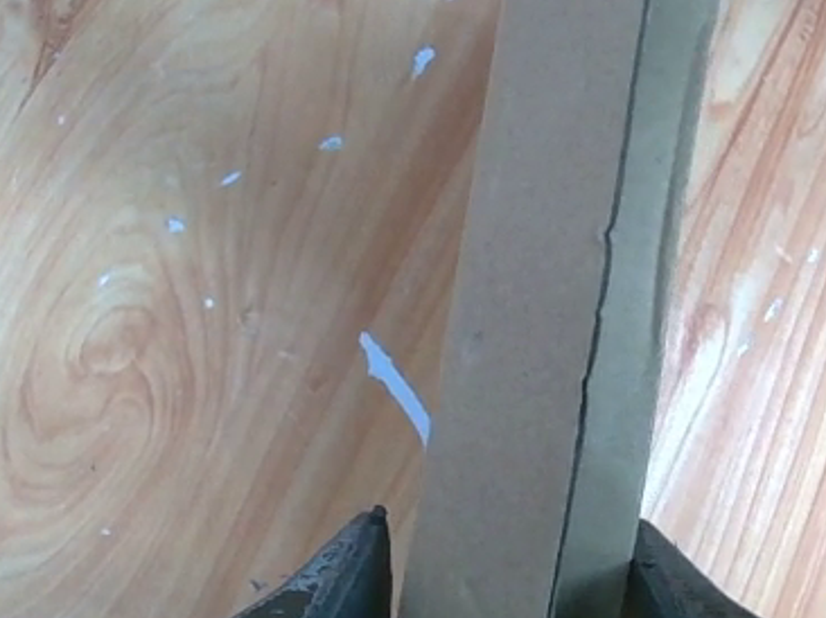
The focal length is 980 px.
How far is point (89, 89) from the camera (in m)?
0.18
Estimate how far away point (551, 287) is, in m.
0.12
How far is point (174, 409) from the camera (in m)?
0.19
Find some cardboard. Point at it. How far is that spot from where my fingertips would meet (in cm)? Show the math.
Where the fingertips would meet: at (502, 536), depth ≈ 14.9 cm
Cardboard: at (551, 368), depth ≈ 11.6 cm
Forward = object depth - fingertip depth = 11.6 - 14.9 = -3.3 cm
Right of the fingertips ≈ 0.6 cm
Down from the fingertips ≈ -2.4 cm
Distance = √(forward² + right² + down²) = √((-3.3)² + 0.6² + (-2.4)²) = 4.1 cm
